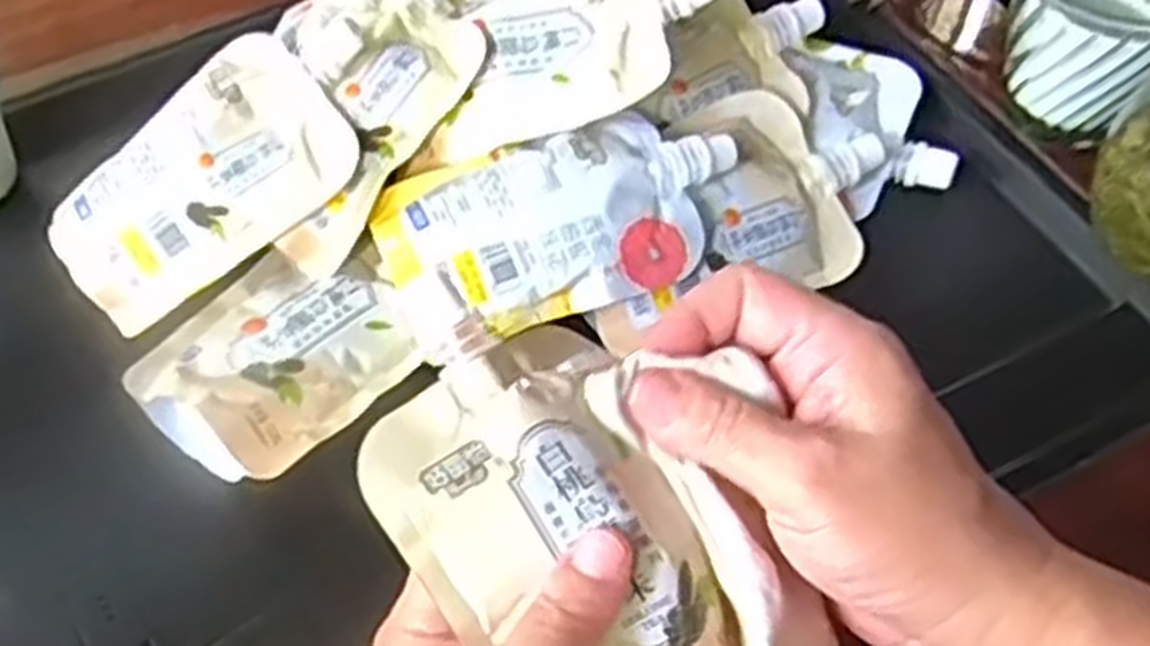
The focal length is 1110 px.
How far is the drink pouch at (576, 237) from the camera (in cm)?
45.6
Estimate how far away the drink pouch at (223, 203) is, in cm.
46.3
